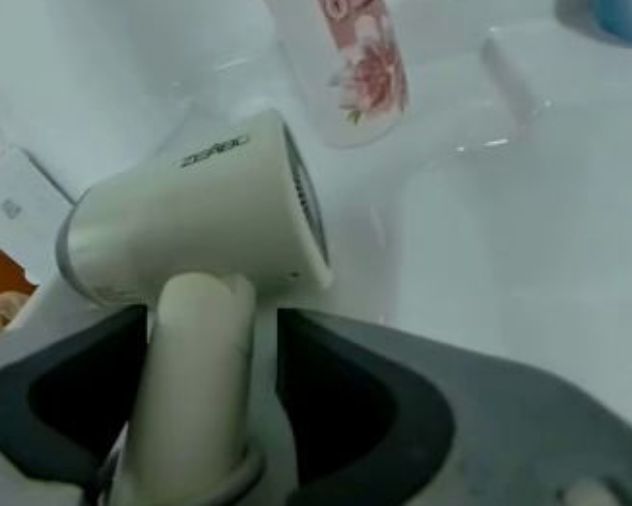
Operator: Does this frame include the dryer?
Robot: yes
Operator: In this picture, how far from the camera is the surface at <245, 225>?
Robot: 8.0 centimeters
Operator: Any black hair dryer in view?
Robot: no
